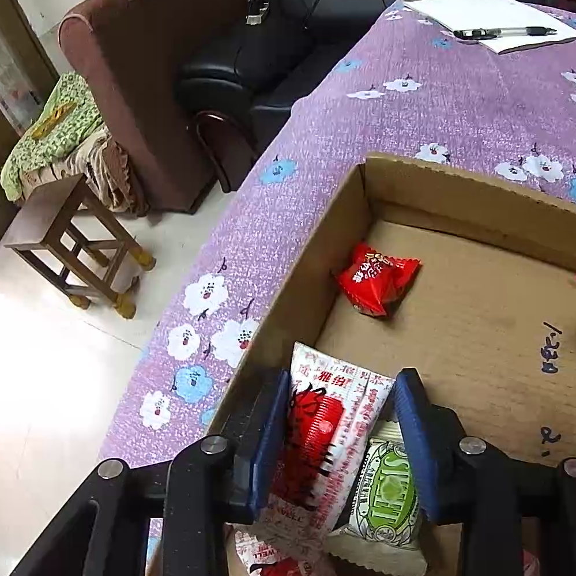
Question: If one arm comes in from the left edge of the photo and another from the right, which arm is nearer to the shallow cardboard box near (x=462, y=178), left or right? Format: JSON
Answer: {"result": "right"}

Question: Trimming one side off the image so that the green-and-white packet near (x=387, y=509) stays in, which side goes, the left or right? Format: JSON
Answer: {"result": "left"}

Question: To move the small red packet near (x=376, y=279) off the picture by the shortest route, should it be slid left or right? Format: JSON
Answer: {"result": "right"}

Question: Suppose the image is a map with north at the bottom. Is the small red packet near (x=376, y=279) north of the white-and-red snack packet near (x=329, y=423)? Format: JSON
Answer: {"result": "no"}

